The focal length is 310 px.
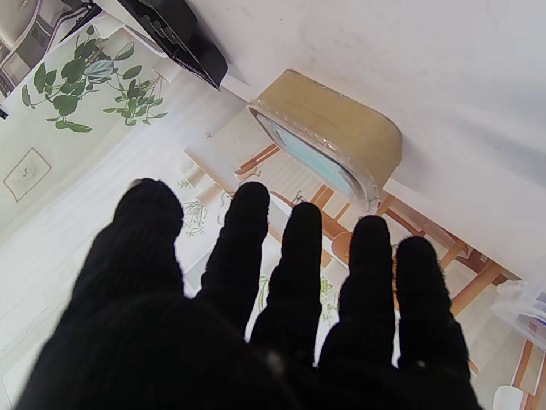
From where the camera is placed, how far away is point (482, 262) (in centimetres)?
45.3

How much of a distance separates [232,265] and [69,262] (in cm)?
70.5

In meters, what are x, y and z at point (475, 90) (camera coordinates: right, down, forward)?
(0.112, -0.063, 0.170)

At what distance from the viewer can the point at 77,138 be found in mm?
821

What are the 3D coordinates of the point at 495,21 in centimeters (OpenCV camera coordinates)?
(9.5, -7.9, 13.1)

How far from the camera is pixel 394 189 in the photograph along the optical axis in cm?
39.0

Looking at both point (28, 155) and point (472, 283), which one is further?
point (28, 155)

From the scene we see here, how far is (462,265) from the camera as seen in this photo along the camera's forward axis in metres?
0.463

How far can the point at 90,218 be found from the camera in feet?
2.322

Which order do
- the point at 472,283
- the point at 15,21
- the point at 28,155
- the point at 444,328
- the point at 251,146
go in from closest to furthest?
the point at 444,328 < the point at 472,283 < the point at 251,146 < the point at 28,155 < the point at 15,21

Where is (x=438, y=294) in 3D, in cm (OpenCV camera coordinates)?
(5.9, 3.2, 11.1)

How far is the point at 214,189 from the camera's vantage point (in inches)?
25.33

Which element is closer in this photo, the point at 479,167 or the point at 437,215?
the point at 479,167

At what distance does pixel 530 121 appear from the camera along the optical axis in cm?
16.1

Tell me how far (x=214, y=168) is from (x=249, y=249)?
562 mm

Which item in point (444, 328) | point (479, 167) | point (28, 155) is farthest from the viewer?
point (28, 155)

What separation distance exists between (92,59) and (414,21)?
97.4 centimetres

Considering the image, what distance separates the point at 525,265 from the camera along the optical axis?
0.309 meters

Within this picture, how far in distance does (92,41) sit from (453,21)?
3.384 ft

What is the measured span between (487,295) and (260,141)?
47.4 cm

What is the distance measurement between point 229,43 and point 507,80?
0.992 feet

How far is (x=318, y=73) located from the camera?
10.84 inches
